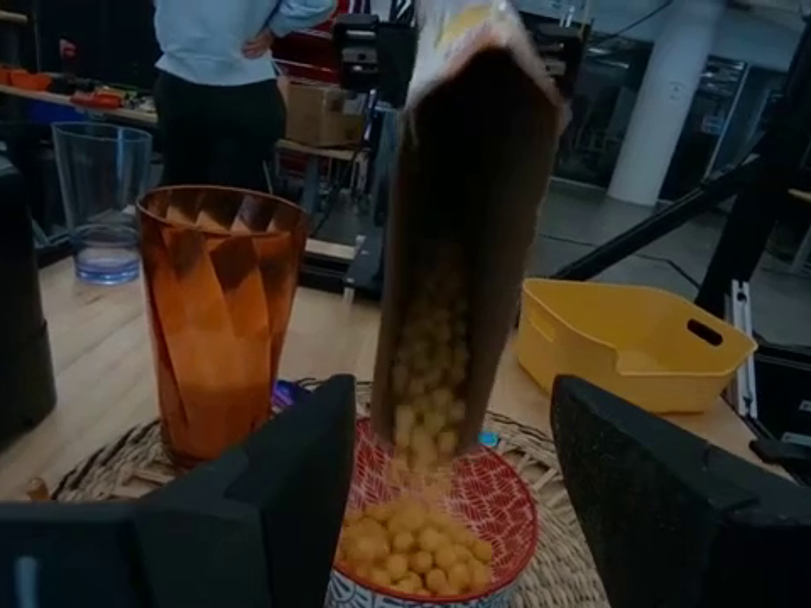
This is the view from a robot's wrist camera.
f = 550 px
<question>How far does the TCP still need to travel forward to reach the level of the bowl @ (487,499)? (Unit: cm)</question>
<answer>Approx. 13.2 cm.</answer>
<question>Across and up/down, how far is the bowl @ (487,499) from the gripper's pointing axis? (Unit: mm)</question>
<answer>Go 27 mm right and 131 mm down.</answer>
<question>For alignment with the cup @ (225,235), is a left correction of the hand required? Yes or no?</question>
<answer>Yes</answer>
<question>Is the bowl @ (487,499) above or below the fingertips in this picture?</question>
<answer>The bowl @ (487,499) appears below the fingertips in the picture.</answer>
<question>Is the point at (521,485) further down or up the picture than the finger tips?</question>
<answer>The point at (521,485) is further down in the picture.</answer>
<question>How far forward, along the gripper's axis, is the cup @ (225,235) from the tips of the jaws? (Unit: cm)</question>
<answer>16.1 cm or so.</answer>
